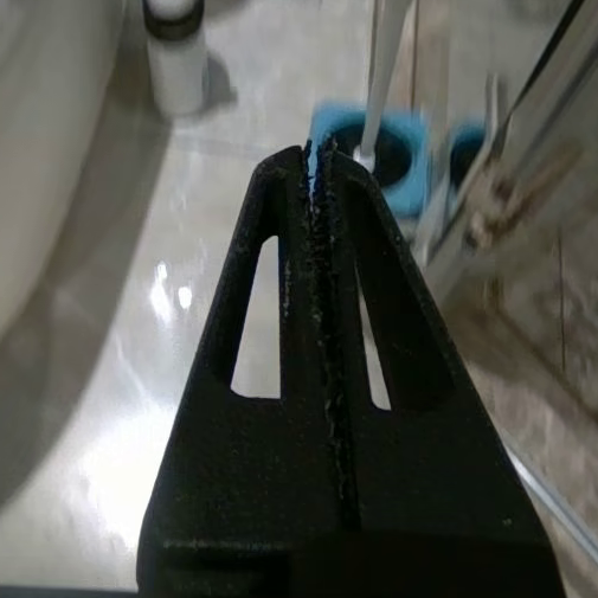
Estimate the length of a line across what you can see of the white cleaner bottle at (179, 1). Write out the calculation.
Real size ≈ 5.4 cm
Edges: (143, 3), (203, 1)
Apparent size = √((203 − 143)² + (3 − 1)²) = 60 px
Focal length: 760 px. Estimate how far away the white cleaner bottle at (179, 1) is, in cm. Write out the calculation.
Distance = focal length × real size / apparent size = 760 × 5.4 / 60 = 68.4 cm
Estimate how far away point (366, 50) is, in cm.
89.9
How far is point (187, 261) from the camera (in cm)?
78.3
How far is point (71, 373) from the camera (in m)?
0.734
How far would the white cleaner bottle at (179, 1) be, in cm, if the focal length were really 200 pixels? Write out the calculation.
Distance = focal length × real size / apparent size = 200 × 5.4 / 60 = 18.0 cm
